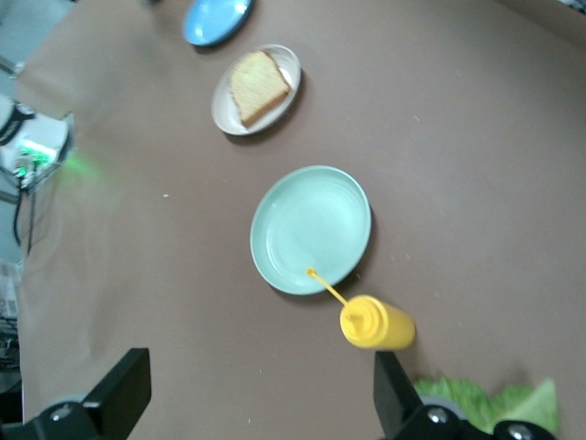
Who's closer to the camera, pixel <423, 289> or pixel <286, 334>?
pixel <423, 289>
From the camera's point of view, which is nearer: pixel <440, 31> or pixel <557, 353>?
pixel <557, 353>
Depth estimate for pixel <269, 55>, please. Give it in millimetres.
742 millimetres
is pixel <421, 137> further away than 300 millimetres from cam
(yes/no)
yes
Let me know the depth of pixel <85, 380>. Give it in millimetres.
728 millimetres
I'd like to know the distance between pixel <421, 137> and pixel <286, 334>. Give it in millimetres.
345 millimetres
